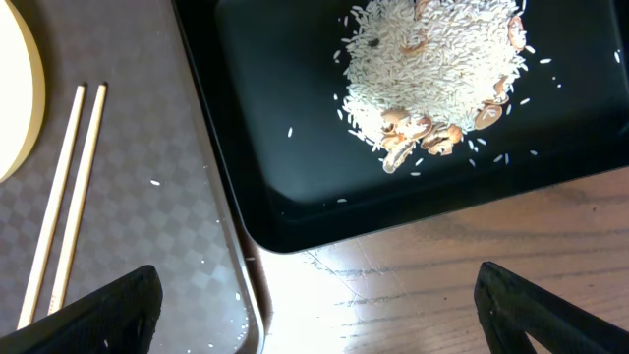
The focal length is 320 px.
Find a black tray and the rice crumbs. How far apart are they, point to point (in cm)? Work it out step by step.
Black tray: at (275, 147), depth ≈ 22.9 cm
Rice crumbs: at (431, 68), depth ≈ 21.1 cm
Difference across the image ≈ 11.7 cm
Depth difference = 22.9 − 21.1 = 1.8 cm
Straight-line distance = √(difference across the image² + depth difference²) = √(11.7² + 1.8²) = 11.8 cm
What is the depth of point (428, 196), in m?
0.220
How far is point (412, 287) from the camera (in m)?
0.237
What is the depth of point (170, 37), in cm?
22.4
